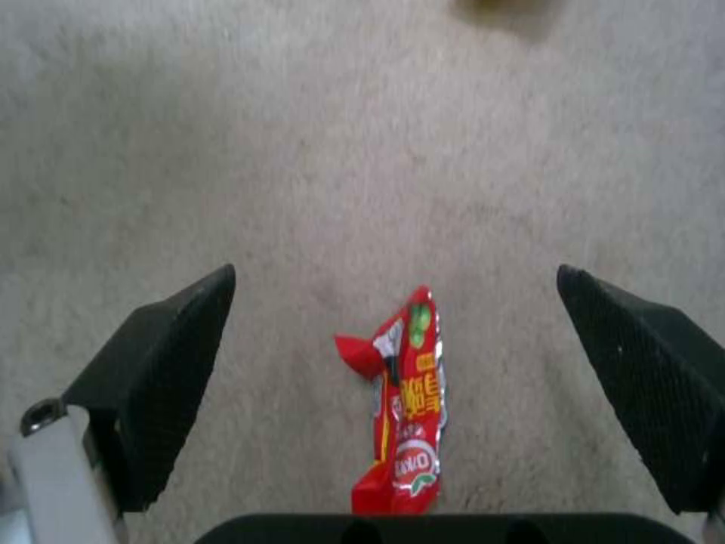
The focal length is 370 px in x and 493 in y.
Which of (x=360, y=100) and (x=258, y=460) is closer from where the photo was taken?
(x=258, y=460)

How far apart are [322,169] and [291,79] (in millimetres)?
53

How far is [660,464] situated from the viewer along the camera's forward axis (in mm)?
83

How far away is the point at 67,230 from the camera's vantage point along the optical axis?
0.619ft

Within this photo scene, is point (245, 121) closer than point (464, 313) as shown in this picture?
No

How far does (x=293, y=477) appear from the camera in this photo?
0.514 feet

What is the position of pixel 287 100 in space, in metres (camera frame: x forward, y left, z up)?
(0.215, 0.044, 0.076)

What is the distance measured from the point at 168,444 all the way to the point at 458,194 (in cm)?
15.5

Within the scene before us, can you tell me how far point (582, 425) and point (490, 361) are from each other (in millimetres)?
44

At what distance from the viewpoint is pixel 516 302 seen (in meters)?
0.174

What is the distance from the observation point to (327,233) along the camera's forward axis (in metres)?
0.185

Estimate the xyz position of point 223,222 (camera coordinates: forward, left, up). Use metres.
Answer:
(0.188, 0.071, 0.020)

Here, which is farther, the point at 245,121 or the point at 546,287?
the point at 245,121

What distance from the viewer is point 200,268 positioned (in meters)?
0.180

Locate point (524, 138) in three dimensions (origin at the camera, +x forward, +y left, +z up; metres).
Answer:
(0.194, -0.086, 0.054)

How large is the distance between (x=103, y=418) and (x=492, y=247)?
0.536ft

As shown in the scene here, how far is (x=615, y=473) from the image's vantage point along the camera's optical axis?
156mm

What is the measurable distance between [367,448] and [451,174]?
0.111m

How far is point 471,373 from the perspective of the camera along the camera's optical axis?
0.165 metres

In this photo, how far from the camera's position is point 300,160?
0.201 metres

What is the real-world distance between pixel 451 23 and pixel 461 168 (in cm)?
6.2
